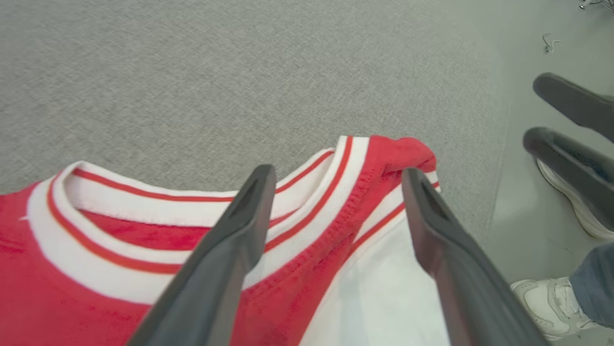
Operator: what depth is pixel (274, 12) at
Answer in metres.
Robot: The depth is 0.252 metres.
Operator: Who's farther from the camera here, pixel (39, 106) or the garment at (105, 248)?
Robot: Pixel (39, 106) is more distant.
Operator: What is the Euclidean distance between pixel (66, 172) and the garment at (105, 248)? Answer in metres.
Robot: They're about 0.041 metres apart.
Operator: Tell me if pixel (382, 65) is nearer to the camera than 0.1 metres.
Robot: No
Operator: In this image, is pixel (69, 97) over 0.1 metres away from the camera?
Robot: Yes
Operator: What is the distance between pixel (69, 97) and pixel (39, 106), measured point to point? Answer in metres.
Robot: Best guess: 0.014 metres.
Operator: Range to pixel (59, 321)? Answer in metres.
Robot: I'd say 0.117 metres.
Operator: distance from pixel (58, 183) to pixel (382, 65)? Answer in metres.
Robot: Estimated: 0.231 metres.
